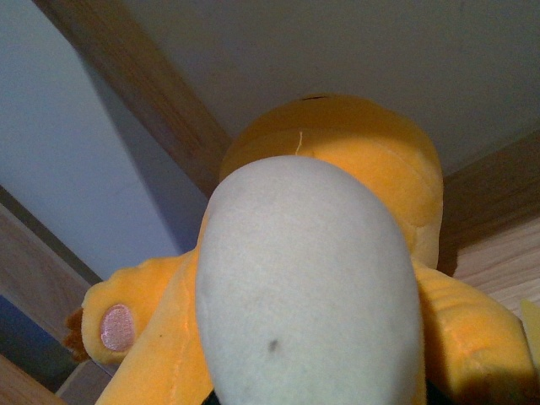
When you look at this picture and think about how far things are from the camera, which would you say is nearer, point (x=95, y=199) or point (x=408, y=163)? point (x=408, y=163)
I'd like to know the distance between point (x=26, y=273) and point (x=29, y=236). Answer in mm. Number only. 47
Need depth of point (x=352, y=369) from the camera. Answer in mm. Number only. 73
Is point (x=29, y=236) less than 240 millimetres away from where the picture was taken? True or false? False
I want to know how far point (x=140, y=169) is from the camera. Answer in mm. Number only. 354
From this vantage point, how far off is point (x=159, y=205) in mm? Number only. 372
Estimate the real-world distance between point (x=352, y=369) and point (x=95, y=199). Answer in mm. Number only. 382
